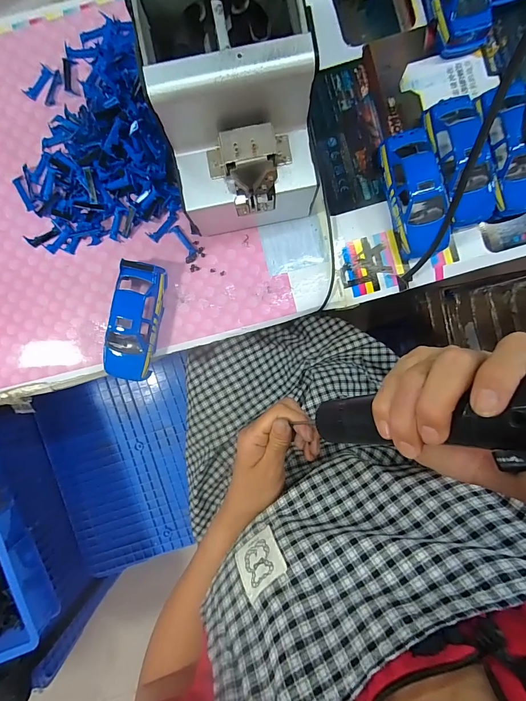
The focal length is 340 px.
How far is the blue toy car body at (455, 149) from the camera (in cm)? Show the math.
Edge pixels: (444, 100), (479, 223)
True size ≈ 13.5 cm
Apparent size = sqrt((479 - 444)^2 + (223 - 100)^2) = 128 px
Distance from the camera = focal length * true size / apparent size = 340 * 13.5 / 128 = 35.9 cm
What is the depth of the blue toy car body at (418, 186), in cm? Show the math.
Edge pixels: (395, 134), (422, 256)
True size ≈ 13.2 cm
Apparent size = sqrt((422 - 395)^2 + (256 - 134)^2) = 125 px
Distance from the camera = focal length * true size / apparent size = 340 * 13.2 / 125 = 35.9 cm
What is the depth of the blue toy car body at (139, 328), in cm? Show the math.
Edge pixels: (146, 263), (122, 379)
True size ≈ 13.1 cm
Apparent size = sqrt((146 - 122)^2 + (379 - 263)^2) = 118 px
Distance from the camera = focal length * true size / apparent size = 340 * 13.1 / 118 = 37.7 cm
